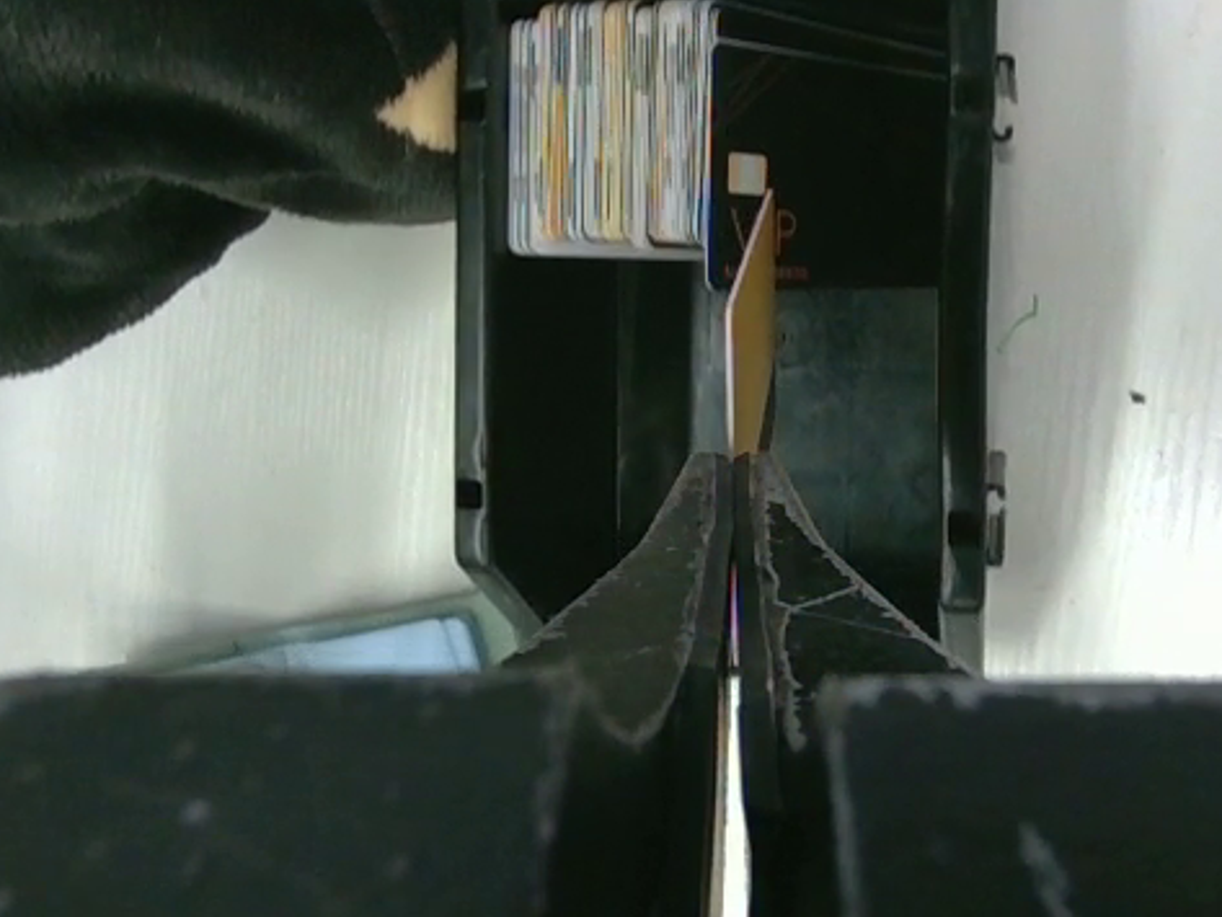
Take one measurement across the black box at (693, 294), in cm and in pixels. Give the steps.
True size: about 11.9 cm
Edges: (458, 294), (985, 294)
Apparent size = 985 - 458 = 527 px
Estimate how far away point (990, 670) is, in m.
0.311
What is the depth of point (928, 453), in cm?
31.0
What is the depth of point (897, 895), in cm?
3.0
